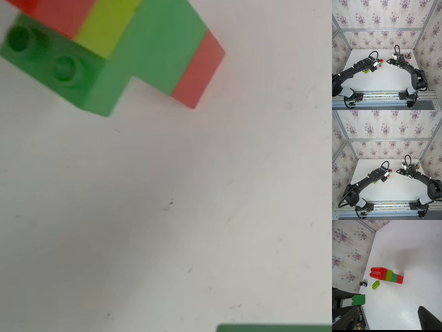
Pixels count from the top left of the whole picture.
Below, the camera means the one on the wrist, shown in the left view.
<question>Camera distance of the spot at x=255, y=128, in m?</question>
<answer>Roughly 0.226 m.</answer>
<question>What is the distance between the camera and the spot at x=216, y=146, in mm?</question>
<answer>I'd estimate 232 mm.</answer>
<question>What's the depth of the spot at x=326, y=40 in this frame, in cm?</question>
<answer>Roughly 21.5 cm from the viewpoint.</answer>
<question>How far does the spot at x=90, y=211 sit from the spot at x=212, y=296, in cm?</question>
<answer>About 7.4 cm apart.</answer>
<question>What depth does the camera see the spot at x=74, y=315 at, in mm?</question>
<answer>I'd say 254 mm.</answer>
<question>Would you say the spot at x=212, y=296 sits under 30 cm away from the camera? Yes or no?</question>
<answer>Yes</answer>
